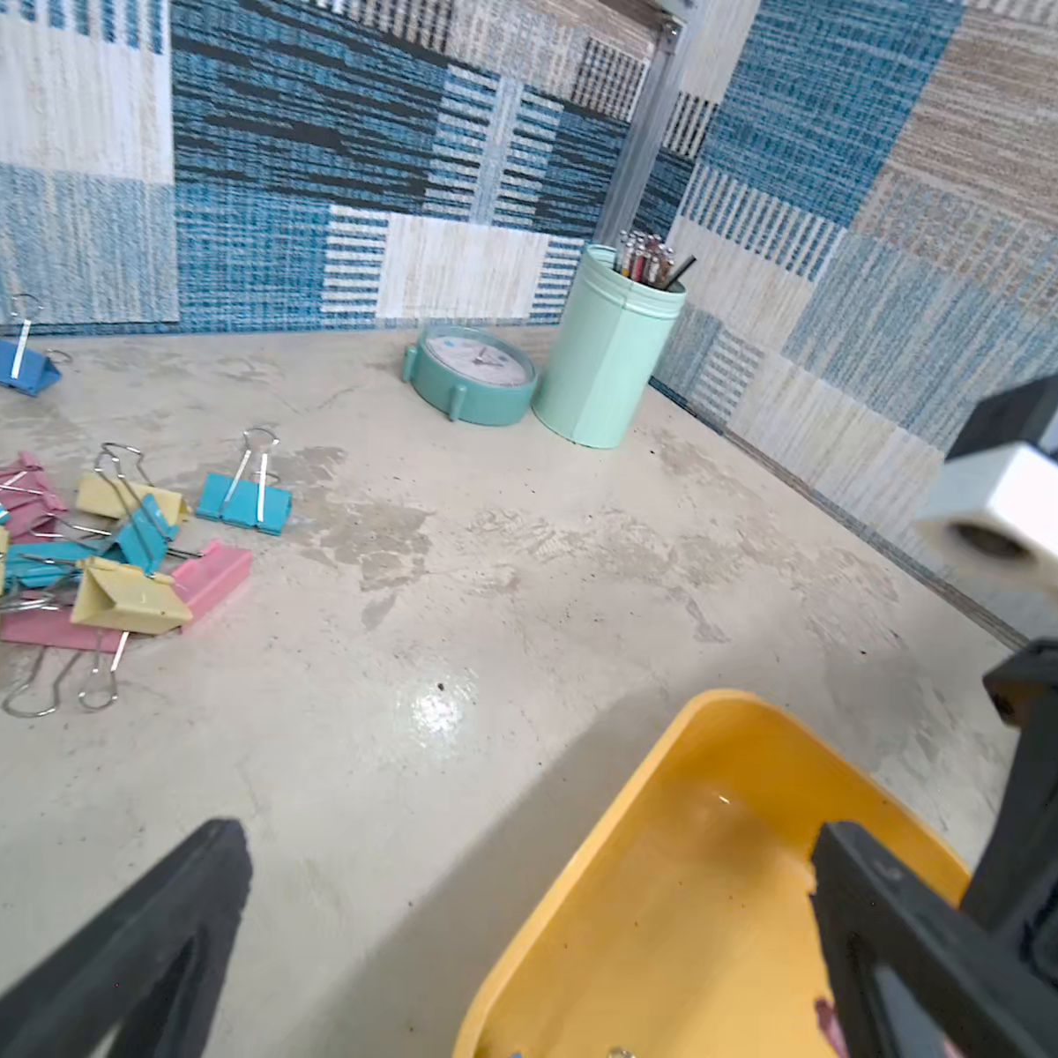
Facing the same way as the lens, would the yellow clip at column 125, row 600 be off to your left or right?
left
If the robot turns its camera a little to the right, does the binder clip at column 237, row 501 move toward the middle of the view?
no
